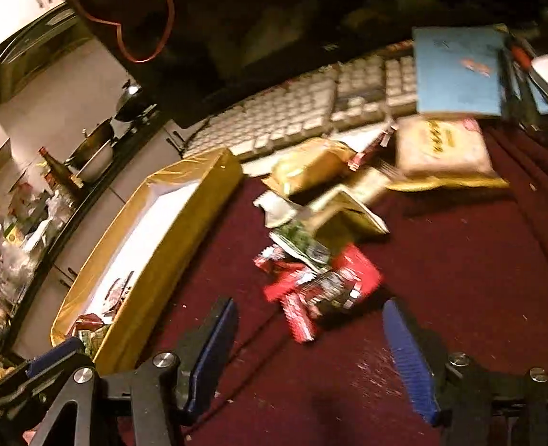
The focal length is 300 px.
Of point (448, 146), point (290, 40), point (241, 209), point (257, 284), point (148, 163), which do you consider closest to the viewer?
point (448, 146)

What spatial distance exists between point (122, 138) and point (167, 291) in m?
1.32

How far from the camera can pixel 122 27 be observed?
34.5cm

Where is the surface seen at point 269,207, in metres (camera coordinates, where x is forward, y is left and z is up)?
(0.257, 0.004, 0.013)

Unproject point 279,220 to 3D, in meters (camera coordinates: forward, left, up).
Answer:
(0.249, -0.004, 0.002)

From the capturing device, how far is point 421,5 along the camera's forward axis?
246mm

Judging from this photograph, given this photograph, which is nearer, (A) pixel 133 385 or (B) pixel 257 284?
(A) pixel 133 385

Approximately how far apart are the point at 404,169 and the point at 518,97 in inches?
4.98

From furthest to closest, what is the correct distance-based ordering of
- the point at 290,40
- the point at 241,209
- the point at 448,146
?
the point at 290,40 > the point at 241,209 > the point at 448,146

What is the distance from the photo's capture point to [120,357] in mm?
220

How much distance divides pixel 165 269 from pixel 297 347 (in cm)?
15.9

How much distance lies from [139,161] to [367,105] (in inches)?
44.06

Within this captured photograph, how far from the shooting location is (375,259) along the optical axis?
178mm

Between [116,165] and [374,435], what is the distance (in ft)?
4.07

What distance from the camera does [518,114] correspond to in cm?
15.2

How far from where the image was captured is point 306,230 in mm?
187

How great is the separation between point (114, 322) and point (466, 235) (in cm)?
27.8

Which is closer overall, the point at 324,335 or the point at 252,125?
the point at 324,335

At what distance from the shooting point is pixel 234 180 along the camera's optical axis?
34.5 centimetres

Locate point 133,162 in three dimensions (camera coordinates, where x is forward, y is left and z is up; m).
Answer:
(1.134, 0.603, 0.252)

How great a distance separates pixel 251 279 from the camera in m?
0.23

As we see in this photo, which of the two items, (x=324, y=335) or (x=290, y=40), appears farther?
(x=290, y=40)

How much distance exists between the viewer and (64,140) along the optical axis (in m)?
1.28
